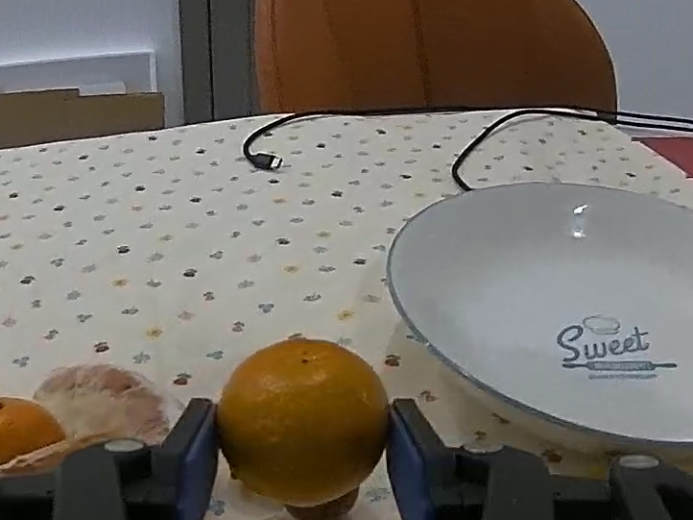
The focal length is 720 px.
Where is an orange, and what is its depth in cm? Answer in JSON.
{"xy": [305, 408], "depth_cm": 13.7}
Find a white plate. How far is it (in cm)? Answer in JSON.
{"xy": [626, 317], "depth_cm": 32.4}
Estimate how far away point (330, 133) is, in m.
0.558
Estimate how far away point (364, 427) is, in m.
0.139
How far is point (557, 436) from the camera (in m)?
0.227
